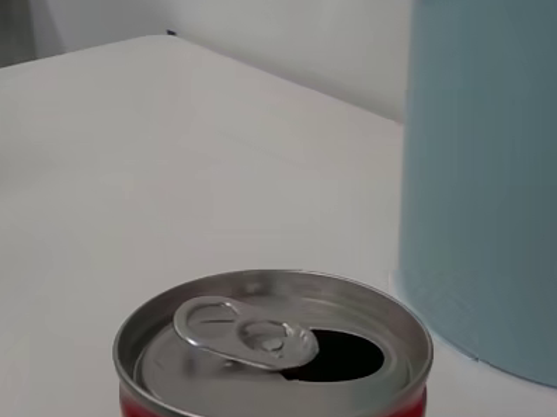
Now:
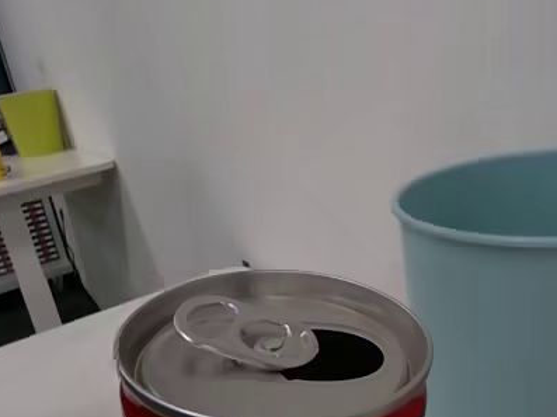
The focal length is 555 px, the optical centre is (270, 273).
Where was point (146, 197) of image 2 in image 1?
out of view
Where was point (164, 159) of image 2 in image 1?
out of view
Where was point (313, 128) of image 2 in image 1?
out of view
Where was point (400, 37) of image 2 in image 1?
out of view
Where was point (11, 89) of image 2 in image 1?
out of view
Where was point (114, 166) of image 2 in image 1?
out of view
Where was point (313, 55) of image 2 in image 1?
out of view
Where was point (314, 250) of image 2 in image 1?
out of view
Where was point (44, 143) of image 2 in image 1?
out of view
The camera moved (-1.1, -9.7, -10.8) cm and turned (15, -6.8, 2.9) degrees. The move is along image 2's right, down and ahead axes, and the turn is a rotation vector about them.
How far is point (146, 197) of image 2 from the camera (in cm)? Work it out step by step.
Match in image 1: out of view, so can't triangulate
Depth ≈ 132.1 cm
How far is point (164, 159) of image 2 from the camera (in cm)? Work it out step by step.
Match in image 1: out of view, so can't triangulate
Depth ≈ 111.0 cm
